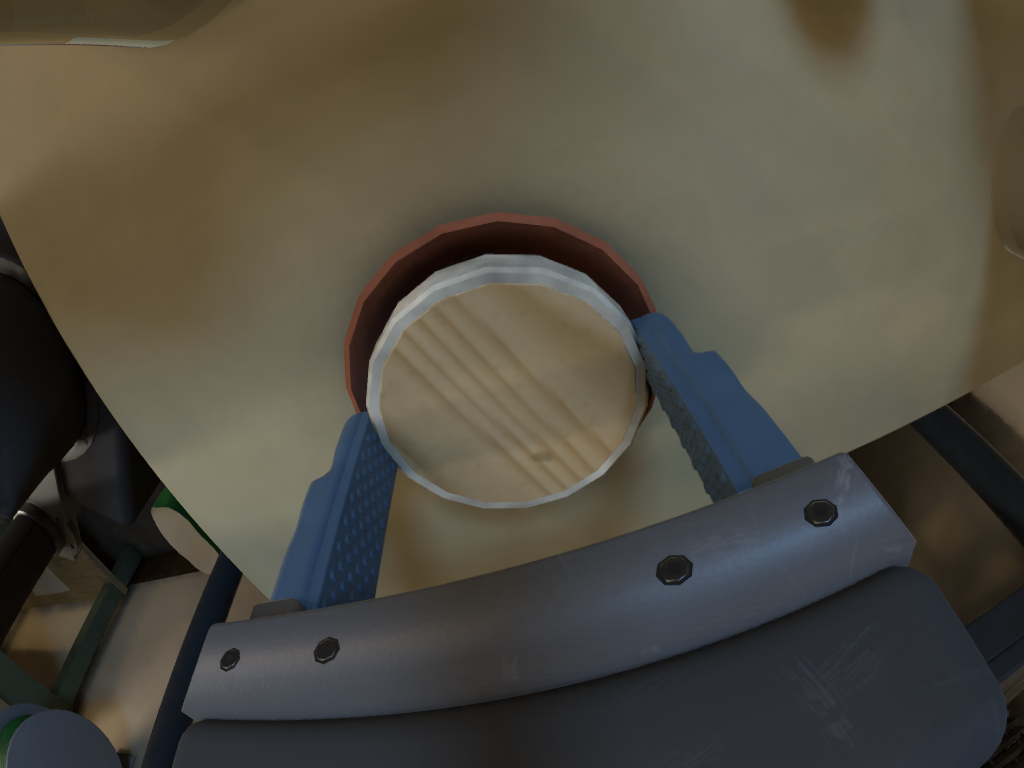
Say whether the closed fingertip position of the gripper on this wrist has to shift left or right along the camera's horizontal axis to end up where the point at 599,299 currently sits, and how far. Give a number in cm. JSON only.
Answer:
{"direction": "right", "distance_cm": 2.4}

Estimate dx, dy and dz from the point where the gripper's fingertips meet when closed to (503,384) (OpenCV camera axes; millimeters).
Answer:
(-1, -2, -12)

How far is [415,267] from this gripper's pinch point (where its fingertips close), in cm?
4.6

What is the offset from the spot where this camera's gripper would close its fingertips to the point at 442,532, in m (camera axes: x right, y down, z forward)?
(-0.030, 0.064, 0.066)

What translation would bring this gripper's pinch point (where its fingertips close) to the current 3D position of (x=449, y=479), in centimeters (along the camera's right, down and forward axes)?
(-1.9, 2.8, 0.5)

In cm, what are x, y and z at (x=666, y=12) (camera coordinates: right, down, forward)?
(4.7, -11.2, 12.1)

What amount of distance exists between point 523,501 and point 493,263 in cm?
7.9

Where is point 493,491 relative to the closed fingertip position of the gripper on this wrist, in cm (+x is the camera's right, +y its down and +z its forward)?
(-0.5, 3.2, 0.8)

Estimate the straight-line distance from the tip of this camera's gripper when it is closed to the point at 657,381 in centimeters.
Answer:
4.7

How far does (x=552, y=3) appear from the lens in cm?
12.0

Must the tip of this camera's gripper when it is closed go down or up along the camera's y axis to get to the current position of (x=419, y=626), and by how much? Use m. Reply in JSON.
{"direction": "down", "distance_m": 0.031}

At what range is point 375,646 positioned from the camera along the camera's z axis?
0.06m

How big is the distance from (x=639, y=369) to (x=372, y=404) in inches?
3.05

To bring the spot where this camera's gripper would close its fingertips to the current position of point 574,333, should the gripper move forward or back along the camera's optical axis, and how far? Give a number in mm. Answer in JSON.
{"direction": "back", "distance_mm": 18}

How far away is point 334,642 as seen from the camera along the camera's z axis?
6.5cm

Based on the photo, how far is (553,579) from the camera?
0.06m

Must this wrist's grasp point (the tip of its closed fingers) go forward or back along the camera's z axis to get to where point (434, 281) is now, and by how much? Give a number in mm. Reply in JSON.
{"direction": "back", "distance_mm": 24}

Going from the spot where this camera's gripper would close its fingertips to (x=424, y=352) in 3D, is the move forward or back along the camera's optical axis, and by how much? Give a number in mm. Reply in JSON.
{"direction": "back", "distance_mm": 18}

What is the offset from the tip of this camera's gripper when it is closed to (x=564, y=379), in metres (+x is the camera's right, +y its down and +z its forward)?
(0.016, -0.004, -0.011)
